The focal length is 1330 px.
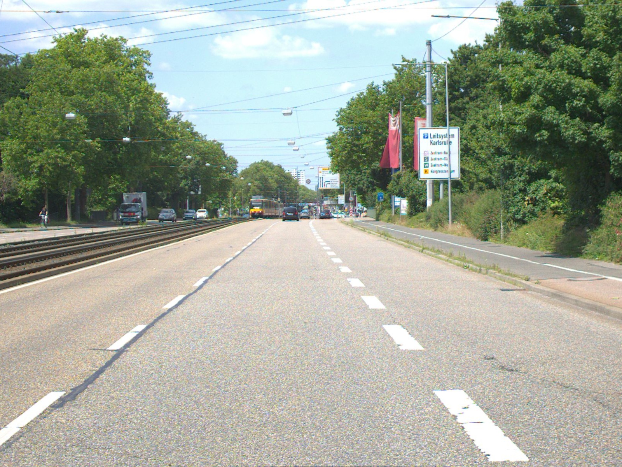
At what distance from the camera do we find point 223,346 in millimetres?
14310

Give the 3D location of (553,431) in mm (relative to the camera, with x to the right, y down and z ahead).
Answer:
(1660, 1342, 9104)

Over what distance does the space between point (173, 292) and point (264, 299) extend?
2.54 metres

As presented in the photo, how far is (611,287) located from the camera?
23035 millimetres

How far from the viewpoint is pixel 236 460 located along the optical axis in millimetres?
8067

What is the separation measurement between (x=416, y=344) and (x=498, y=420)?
4.81 m

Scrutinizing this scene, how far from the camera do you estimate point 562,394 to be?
10.8m

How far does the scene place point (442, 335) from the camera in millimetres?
15470

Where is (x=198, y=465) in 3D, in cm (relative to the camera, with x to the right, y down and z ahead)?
(-66, 136, 785)

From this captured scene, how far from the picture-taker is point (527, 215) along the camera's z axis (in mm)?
47585

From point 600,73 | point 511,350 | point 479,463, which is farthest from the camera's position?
point 600,73

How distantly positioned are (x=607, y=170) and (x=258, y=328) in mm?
21455

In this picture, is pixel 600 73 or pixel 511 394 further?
pixel 600 73

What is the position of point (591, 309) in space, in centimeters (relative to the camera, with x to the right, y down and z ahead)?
(425, 115, 2011)

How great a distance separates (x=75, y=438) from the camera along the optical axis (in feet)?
29.0

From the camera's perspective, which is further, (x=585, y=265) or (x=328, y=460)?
(x=585, y=265)

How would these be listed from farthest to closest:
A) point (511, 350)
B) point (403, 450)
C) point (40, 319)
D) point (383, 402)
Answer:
point (40, 319)
point (511, 350)
point (383, 402)
point (403, 450)

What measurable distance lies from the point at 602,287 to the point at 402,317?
6597 mm

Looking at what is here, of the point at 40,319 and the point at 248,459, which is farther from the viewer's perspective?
the point at 40,319

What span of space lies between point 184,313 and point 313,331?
311cm

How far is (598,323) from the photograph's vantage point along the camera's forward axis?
1767 centimetres

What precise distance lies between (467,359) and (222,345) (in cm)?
280

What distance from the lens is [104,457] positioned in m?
8.10
